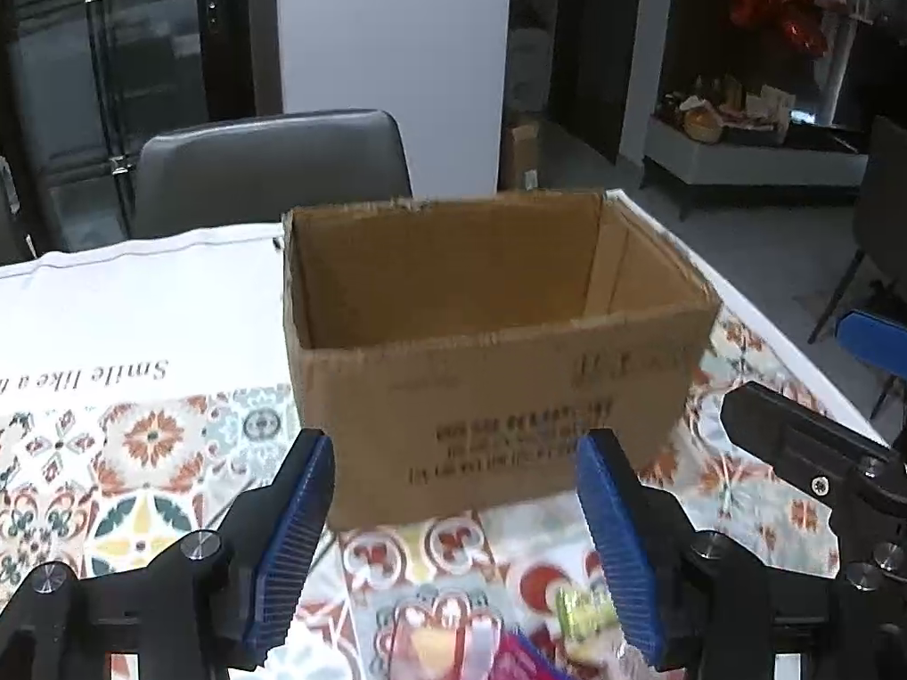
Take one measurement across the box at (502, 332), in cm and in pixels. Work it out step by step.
Real span ≈ 20.3 cm
Edge pixels: (493, 197), (515, 501)
Span in pixels = √((515 − 493)² + (501 − 197)²) = 305 px
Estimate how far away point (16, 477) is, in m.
0.316
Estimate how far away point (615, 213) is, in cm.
38.1
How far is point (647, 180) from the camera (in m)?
2.608
